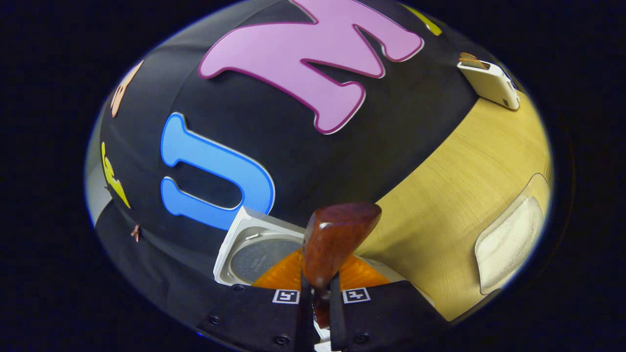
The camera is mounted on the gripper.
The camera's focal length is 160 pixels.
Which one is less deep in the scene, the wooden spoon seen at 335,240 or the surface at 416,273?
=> wooden spoon seen at 335,240
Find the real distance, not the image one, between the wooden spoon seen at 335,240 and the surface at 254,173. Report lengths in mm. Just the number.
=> 268
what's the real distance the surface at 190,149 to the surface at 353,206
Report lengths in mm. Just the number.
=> 313
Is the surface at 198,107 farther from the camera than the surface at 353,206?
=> Yep.
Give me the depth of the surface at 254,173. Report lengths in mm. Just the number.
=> 301
